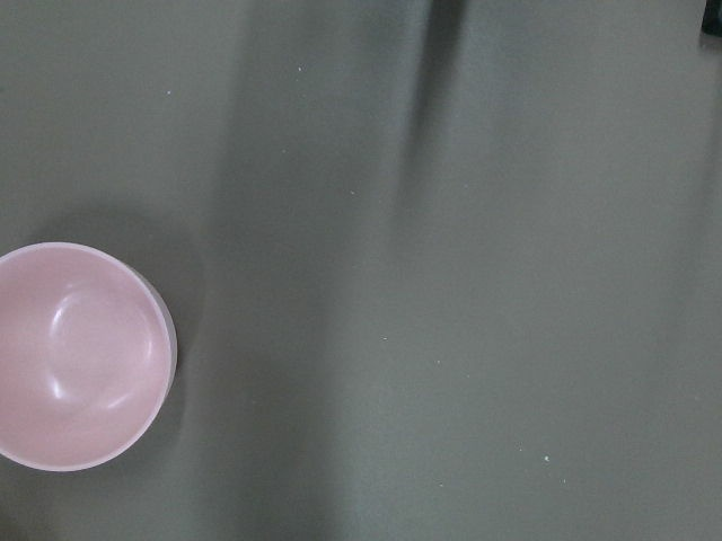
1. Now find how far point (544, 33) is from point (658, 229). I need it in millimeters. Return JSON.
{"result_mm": 153}
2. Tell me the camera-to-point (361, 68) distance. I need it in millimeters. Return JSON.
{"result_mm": 354}
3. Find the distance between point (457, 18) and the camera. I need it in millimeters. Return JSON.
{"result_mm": 351}
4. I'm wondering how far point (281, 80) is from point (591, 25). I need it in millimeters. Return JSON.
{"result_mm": 212}
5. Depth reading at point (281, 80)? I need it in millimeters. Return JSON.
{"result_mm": 355}
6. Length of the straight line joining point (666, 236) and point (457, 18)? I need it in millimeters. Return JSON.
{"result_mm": 203}
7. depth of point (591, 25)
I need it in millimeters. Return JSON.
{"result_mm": 349}
